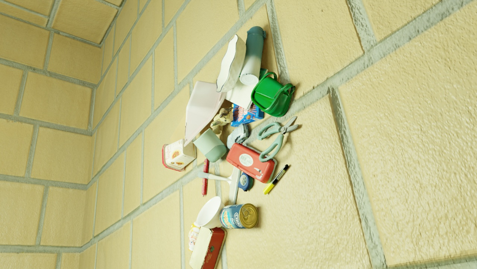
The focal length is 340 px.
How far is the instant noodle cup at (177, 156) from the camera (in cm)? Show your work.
Edges: (162, 155), (196, 155)
Actual size ≈ 14.7 cm
Size in pixels = 196 - 162 = 34 px
Distance from the camera = focal length * actual size / size in pixels = 340 * 14.7 / 34 = 147.0 cm
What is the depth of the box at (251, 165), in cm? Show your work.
Edges: (228, 152), (273, 175)
Actual size ≈ 16.1 cm
Size in pixels = sqrt((273 - 228)^2 + (175 - 152)^2) = 51 px
Distance from the camera = focal length * actual size / size in pixels = 340 * 16.1 / 51 = 107.3 cm
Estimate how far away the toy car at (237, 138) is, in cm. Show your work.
Edges: (226, 143), (248, 130)
Actual size ≈ 9.0 cm
Size in pixels = sqrt((248 - 226)^2 + (143 - 130)^2) = 26 px
Distance from the camera = focal length * actual size / size in pixels = 340 * 9.0 / 26 = 117.7 cm
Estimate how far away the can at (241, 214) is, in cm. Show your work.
Edges: (219, 217), (258, 215)
Actual size ≈ 12.3 cm
Size in pixels = sqrt((258 - 219)^2 + (217 - 215)^2) = 39 px
Distance from the camera = focal length * actual size / size in pixels = 340 * 12.3 / 39 = 107.2 cm
